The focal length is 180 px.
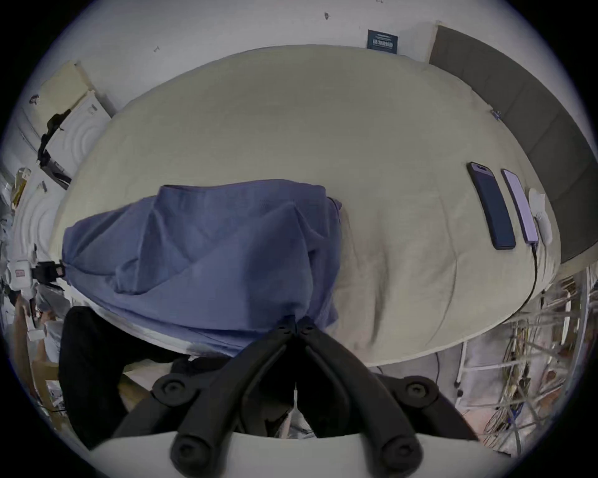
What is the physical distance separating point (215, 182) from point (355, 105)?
10.05 inches

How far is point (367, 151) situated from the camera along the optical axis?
0.648 ft

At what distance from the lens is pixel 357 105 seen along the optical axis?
0.767ft

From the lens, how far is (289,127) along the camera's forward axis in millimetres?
219

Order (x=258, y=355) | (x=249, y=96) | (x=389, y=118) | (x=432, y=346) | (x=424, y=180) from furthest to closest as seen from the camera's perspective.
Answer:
(x=249, y=96) > (x=389, y=118) > (x=424, y=180) > (x=432, y=346) > (x=258, y=355)

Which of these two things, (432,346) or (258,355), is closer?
(258,355)

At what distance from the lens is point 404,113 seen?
0.23 m

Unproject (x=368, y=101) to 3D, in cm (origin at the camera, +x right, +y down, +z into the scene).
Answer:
(12.4, -24.6, 23.8)

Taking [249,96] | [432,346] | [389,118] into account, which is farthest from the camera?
[249,96]

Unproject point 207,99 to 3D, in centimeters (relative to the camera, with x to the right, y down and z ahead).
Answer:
(-20.4, -31.3, 28.0)

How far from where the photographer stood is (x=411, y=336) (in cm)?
12.9

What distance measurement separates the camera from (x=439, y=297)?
138 mm

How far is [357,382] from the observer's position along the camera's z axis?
4.5cm

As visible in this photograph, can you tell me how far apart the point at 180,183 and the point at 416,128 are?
374 millimetres

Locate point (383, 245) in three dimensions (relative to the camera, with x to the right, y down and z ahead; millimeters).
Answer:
(81, 5, 159)

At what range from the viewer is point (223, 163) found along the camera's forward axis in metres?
0.20

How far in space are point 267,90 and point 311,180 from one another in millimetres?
257

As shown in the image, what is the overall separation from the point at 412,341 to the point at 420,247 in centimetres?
9.5

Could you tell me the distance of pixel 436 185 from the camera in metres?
0.18

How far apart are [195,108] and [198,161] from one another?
0.663ft

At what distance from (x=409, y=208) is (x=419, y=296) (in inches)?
3.73

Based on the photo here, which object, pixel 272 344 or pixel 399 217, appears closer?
pixel 272 344

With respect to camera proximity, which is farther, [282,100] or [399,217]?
[282,100]
